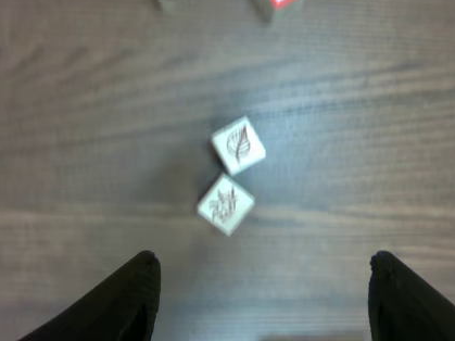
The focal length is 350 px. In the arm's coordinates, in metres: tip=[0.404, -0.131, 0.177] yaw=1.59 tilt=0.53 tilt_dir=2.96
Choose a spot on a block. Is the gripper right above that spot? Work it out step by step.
Block: at (226, 205)
Going straight down, the gripper lands at: (232, 207)
Gap right in the image ≈ -0.004 m
Gap up in the image ≈ 0.001 m
Image right, in the arm's axes = (cos(yaw), sin(yaw)) = (cos(1.59), sin(1.59)) = (-0.019, 1.000)
Image up, in the arm's axes = (-sin(yaw), cos(yaw)) = (-1.000, -0.019)
Move = gap right · image right + gap up · image up = -0.004 · (-0.019, 1.000) + 0.001 · (-1.000, -0.019) = (-0.001, -0.004) m
New position = tip + move = (0.404, -0.131) + (-0.001, -0.004) = (0.403, -0.135) m
Distance to move = √((-0.001)² + (-0.004)²) = 0.004 m
Lined up (within 0.02 m)? 0.004 < 0.02, so yes
